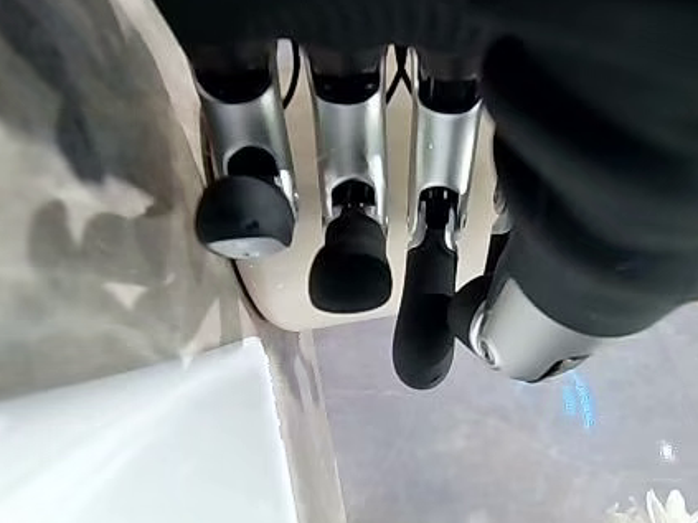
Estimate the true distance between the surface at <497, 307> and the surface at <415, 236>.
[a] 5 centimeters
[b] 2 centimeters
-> [a] 5 centimeters
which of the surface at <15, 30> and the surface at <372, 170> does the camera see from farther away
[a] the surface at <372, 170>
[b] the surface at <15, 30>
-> [a] the surface at <372, 170>
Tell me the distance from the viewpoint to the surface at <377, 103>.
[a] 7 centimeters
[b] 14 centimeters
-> [b] 14 centimeters
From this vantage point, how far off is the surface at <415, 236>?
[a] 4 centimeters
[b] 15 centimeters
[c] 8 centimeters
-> [b] 15 centimeters
